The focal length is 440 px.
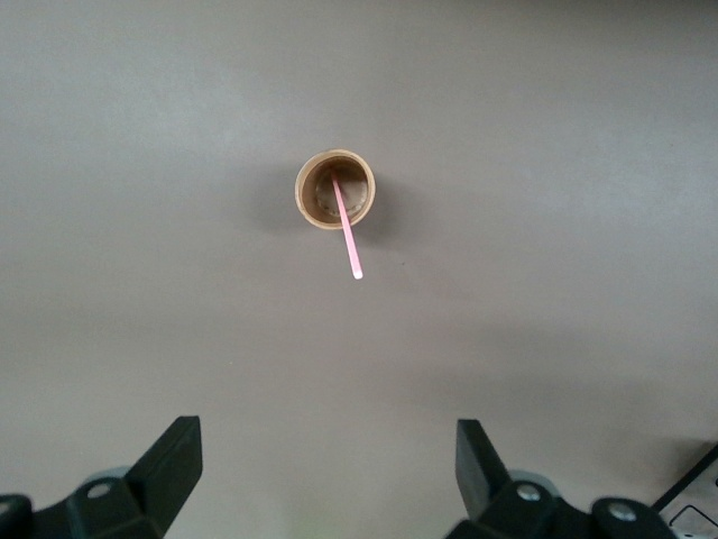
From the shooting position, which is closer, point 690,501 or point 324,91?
point 324,91

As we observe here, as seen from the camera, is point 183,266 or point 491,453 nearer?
point 491,453

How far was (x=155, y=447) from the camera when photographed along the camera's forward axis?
0.125m

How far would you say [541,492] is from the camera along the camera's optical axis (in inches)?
4.03

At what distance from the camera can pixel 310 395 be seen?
2.012 ft

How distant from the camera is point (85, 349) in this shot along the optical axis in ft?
1.982

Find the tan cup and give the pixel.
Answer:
(319, 200)

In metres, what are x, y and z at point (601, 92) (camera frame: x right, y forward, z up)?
(0.304, 0.544, 0.226)

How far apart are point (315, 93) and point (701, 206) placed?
0.525m

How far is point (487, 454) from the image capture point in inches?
4.84

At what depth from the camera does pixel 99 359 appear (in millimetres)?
607

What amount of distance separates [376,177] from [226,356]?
0.320m

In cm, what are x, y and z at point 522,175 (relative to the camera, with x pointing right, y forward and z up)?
(20.8, 56.2, 12.4)

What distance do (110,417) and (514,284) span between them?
1.972 feet

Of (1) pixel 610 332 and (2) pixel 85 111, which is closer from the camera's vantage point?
(2) pixel 85 111

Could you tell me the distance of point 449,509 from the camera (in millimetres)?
641

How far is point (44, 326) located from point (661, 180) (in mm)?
857

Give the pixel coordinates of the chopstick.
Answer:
[348,241]

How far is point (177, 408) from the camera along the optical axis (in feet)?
2.027
